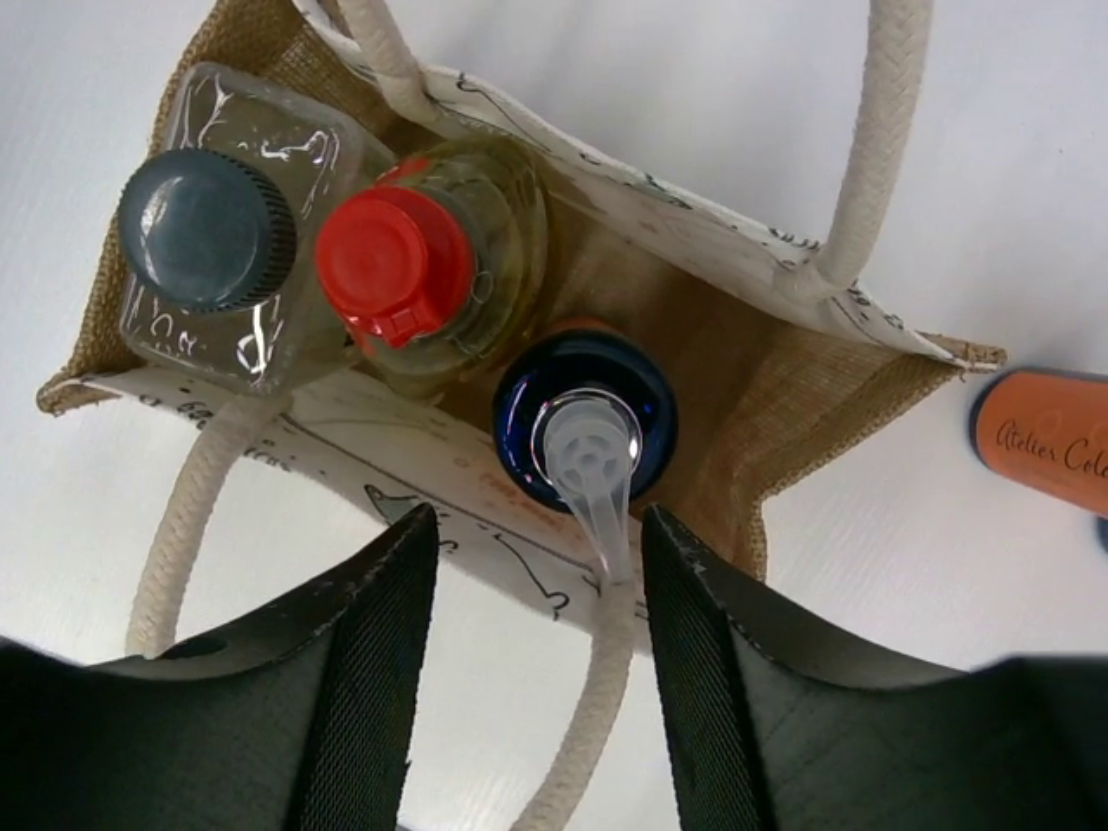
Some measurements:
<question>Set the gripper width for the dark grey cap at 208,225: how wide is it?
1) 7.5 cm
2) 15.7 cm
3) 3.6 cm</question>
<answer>3)</answer>
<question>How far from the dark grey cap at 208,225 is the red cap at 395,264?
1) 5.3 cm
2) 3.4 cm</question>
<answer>1)</answer>
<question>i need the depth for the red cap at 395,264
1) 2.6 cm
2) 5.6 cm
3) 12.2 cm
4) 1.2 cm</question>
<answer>3)</answer>
